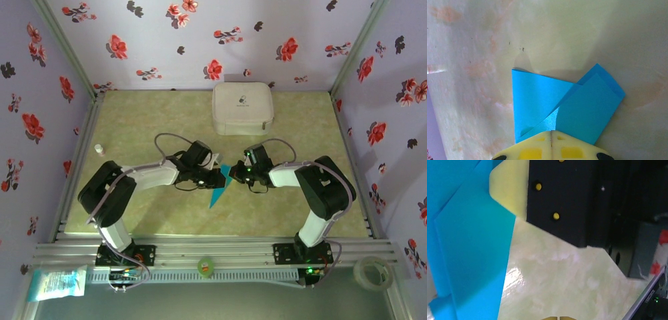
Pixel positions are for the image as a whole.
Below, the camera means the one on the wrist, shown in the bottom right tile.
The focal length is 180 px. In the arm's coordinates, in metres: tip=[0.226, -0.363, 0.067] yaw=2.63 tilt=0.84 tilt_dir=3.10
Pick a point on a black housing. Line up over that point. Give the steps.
Black housing: at (570, 201)
Spot straight below the gripper: (507, 288)
Gap right in the picture ≈ 0.005 m
Gap up in the picture ≈ 0.059 m
Picture right, in the arm's axes = (cos(yaw), sin(yaw)) = (cos(2.63), sin(2.63)) = (-0.872, 0.490)
Picture up, in the arm's axes = (-sin(yaw), cos(yaw)) = (-0.490, -0.872)
Move = gap right × picture right + gap up × picture up = 0.005 × (-0.872, 0.490) + 0.059 × (-0.490, -0.872) = (-0.033, -0.049) m
Target = tip + move = (0.226, -0.363) + (-0.033, -0.049) = (0.193, -0.412) m
Length of the move = √((-0.033)² + (-0.049)²) = 0.059 m
Already lined up (within 0.02 m)? 0.059 ≥ 0.02, so no
